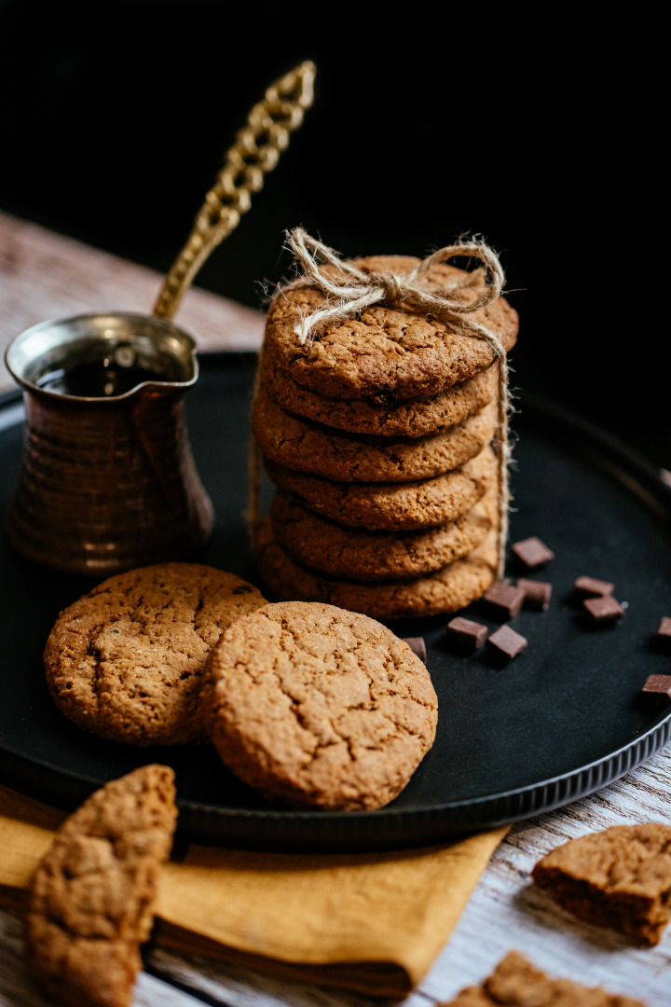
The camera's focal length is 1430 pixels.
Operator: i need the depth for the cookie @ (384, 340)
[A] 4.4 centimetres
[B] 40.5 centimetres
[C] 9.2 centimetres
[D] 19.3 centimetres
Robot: [B] 40.5 centimetres
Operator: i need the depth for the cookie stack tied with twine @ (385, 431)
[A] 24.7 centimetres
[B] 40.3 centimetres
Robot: [B] 40.3 centimetres
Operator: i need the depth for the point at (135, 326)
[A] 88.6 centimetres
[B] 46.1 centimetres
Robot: [B] 46.1 centimetres
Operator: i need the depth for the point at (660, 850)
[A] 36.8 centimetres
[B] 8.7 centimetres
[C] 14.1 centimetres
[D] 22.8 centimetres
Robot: [A] 36.8 centimetres
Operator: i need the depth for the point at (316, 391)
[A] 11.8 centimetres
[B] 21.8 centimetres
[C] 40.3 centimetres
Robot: [C] 40.3 centimetres
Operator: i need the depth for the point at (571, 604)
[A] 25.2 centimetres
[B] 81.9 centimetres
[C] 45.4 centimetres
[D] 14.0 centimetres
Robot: [C] 45.4 centimetres
